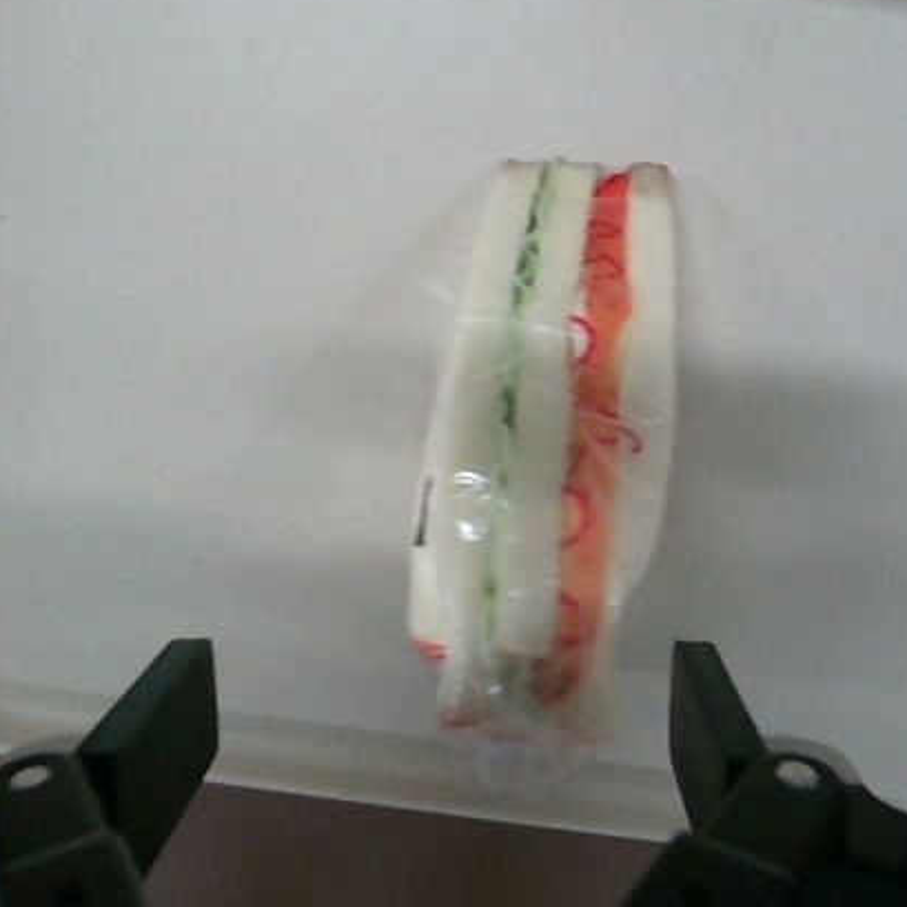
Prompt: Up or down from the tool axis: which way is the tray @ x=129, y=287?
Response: You'd move up.

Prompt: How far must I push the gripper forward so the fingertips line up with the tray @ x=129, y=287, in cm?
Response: Around 10.0 cm to go.

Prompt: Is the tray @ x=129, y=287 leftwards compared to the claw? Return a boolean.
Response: True

